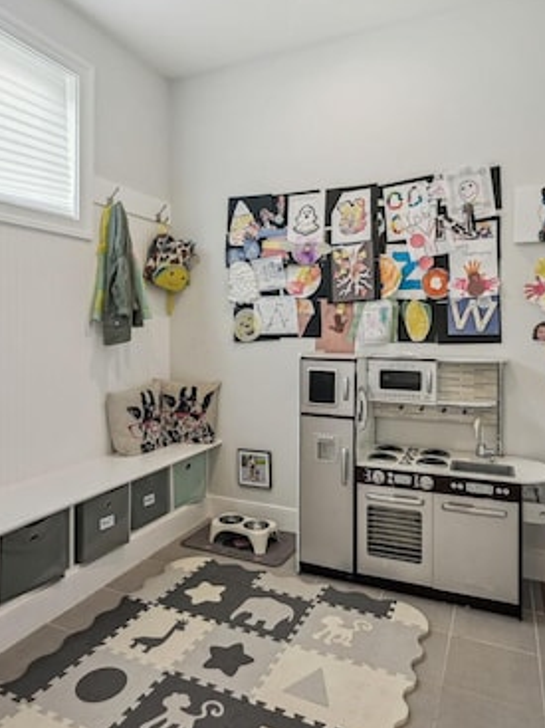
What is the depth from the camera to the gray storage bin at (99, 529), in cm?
225.4
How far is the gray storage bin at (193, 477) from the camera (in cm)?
294.2
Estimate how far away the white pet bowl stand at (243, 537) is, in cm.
275.0
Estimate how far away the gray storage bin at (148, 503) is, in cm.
260.5
